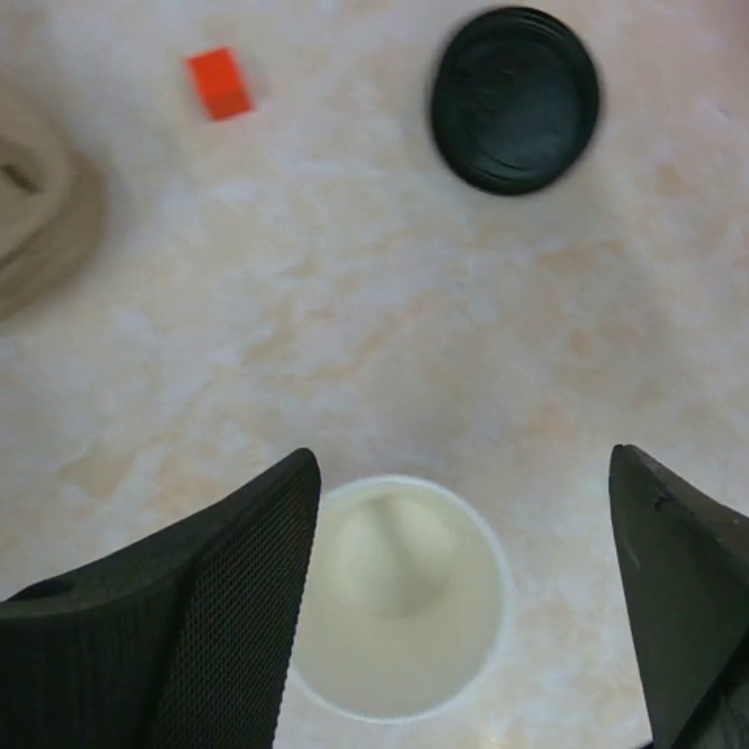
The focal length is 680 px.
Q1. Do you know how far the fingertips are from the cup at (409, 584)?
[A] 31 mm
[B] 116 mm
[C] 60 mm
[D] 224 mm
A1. D

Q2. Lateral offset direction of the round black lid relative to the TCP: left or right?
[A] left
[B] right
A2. B

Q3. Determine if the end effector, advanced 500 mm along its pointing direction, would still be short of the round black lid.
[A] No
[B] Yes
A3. A

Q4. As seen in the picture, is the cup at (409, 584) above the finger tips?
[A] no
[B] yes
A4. A

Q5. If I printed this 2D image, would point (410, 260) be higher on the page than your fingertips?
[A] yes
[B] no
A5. A

